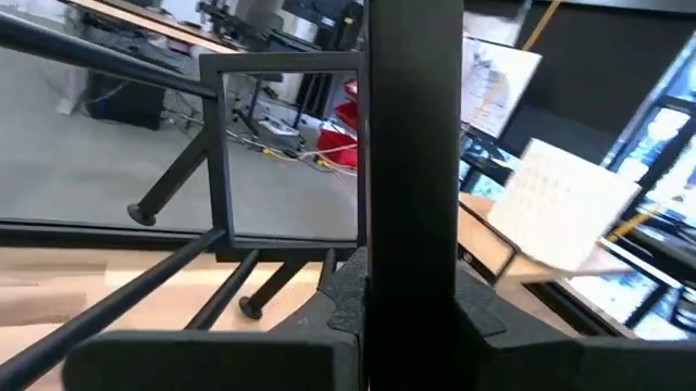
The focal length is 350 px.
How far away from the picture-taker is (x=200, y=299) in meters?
0.356

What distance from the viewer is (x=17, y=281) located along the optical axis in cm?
29.8

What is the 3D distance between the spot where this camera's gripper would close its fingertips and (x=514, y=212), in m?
0.353

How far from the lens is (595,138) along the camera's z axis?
8.965 ft

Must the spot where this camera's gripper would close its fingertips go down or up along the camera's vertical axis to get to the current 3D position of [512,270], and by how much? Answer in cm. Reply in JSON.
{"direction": "down", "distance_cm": 5.6}

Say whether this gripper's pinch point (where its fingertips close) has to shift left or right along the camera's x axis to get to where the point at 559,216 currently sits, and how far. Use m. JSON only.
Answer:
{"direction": "right", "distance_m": 0.222}

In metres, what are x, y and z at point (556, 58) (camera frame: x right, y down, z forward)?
(1.762, -1.205, 2.996)

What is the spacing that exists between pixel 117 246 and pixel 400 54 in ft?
1.351

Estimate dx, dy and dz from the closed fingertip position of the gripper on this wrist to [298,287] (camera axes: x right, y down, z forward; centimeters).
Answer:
(-7.5, 9.1, 32.5)

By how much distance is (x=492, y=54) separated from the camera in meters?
3.447

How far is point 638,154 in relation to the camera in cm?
249.5

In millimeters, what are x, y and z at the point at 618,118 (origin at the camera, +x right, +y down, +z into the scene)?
(2010, -598, 2621)

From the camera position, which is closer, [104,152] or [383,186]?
[383,186]

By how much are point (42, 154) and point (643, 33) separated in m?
3.960

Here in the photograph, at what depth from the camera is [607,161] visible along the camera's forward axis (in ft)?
8.658

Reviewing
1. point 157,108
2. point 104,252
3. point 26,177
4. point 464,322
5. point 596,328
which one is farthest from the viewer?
point 157,108

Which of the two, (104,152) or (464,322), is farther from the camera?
(104,152)

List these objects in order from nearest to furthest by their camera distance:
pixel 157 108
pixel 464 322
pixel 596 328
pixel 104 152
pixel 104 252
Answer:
pixel 464 322
pixel 104 252
pixel 596 328
pixel 104 152
pixel 157 108

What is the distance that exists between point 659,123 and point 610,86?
1.467 ft

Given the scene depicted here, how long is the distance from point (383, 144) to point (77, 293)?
36.2 cm

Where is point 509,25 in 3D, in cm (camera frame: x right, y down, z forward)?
(151.3, -165.3, 333.6)

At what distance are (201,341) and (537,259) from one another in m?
0.436

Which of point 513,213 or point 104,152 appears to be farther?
point 104,152

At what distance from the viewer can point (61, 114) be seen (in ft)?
7.788

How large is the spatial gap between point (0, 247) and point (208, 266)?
0.181 m

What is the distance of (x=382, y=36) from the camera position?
0.063m

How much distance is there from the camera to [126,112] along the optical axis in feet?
8.244
